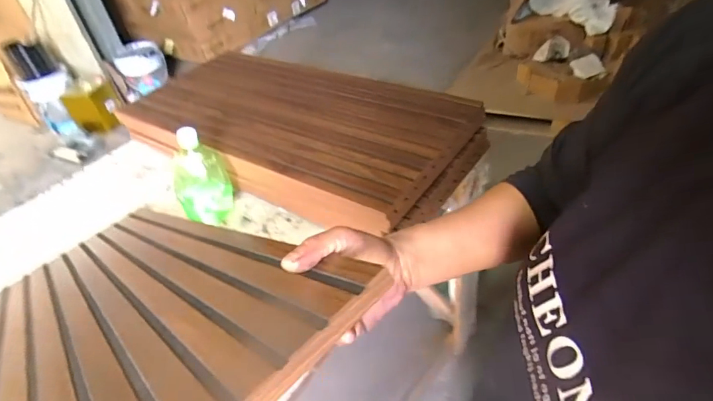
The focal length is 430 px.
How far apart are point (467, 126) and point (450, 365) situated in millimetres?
857

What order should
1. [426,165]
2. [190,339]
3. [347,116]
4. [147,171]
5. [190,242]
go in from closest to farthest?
[190,339] < [190,242] < [426,165] < [347,116] < [147,171]

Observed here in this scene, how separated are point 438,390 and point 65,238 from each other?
1091 millimetres

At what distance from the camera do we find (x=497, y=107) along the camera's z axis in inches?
99.06

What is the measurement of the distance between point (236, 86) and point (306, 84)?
17.3 cm

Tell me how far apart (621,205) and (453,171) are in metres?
0.592

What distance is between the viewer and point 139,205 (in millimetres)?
938

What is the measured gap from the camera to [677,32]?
24.8 cm

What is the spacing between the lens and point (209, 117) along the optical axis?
0.961m

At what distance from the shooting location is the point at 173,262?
0.486 m

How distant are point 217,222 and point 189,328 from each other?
0.551 metres

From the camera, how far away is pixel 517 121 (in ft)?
8.167

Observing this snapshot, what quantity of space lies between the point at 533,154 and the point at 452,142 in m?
1.583

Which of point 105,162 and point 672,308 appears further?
point 105,162

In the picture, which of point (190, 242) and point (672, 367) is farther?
point (190, 242)

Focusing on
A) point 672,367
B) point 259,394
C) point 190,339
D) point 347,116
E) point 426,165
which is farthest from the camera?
point 347,116

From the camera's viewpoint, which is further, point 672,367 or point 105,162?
point 105,162

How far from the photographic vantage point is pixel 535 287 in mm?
282

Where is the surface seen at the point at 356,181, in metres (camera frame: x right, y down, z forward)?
(-0.001, -0.033, 0.730)

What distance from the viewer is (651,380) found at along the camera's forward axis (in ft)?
0.642

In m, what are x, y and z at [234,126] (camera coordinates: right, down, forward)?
(-0.260, -0.159, 0.926)

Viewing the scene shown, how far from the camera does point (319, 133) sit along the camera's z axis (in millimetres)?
851

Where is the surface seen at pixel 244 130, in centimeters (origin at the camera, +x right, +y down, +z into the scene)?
(-23.2, -14.4, 89.9)
